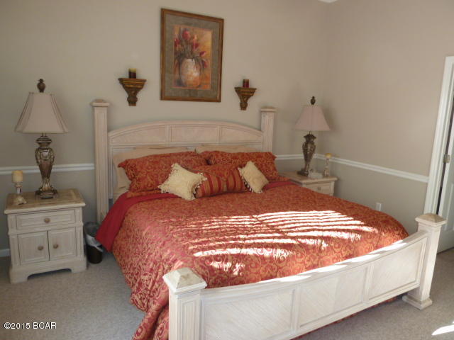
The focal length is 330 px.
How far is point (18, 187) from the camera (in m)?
2.77
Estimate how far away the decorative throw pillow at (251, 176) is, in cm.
323.7
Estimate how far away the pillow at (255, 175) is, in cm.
323.7
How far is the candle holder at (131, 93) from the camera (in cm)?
331.8
